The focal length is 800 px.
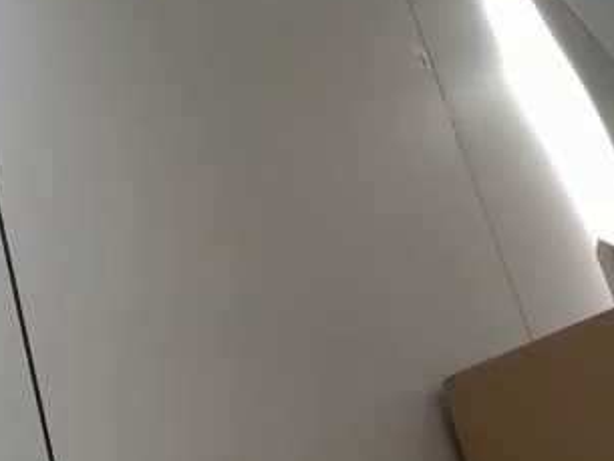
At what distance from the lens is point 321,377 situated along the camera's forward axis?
64.1 cm

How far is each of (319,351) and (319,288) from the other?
0.063m

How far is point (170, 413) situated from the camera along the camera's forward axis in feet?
1.625

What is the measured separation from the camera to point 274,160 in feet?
2.384

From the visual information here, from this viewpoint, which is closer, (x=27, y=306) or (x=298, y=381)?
(x=27, y=306)

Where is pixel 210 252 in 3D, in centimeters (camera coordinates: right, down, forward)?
(-7.0, 1.8, 59.8)

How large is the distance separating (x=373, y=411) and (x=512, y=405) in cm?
16.4

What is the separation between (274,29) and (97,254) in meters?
0.400

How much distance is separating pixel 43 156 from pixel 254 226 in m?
0.194

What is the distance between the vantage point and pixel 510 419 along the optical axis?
2.463ft

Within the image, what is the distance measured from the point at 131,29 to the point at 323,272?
248 mm

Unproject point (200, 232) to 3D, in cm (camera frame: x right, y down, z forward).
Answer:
(-7.7, 0.3, 59.9)

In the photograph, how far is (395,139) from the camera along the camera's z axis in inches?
37.65

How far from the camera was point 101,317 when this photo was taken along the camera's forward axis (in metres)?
0.487

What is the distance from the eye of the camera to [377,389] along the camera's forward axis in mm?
699

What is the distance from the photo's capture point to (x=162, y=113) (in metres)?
0.624

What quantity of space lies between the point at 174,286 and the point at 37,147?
0.121 meters

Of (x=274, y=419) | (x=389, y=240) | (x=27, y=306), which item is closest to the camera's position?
(x=27, y=306)

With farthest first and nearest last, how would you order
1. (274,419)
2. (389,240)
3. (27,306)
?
(389,240) → (274,419) → (27,306)

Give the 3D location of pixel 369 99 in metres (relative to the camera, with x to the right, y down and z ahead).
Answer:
(0.074, -0.150, 0.944)

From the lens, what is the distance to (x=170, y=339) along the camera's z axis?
525mm

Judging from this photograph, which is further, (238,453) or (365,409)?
(365,409)
